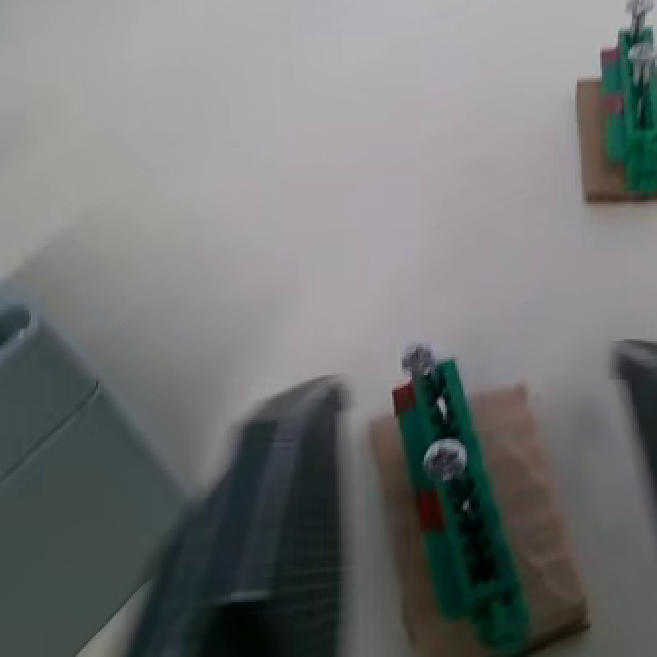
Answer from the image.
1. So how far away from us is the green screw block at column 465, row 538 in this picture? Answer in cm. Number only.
11.2
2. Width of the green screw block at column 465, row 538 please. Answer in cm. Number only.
1.2
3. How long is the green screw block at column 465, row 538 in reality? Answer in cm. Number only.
4.2
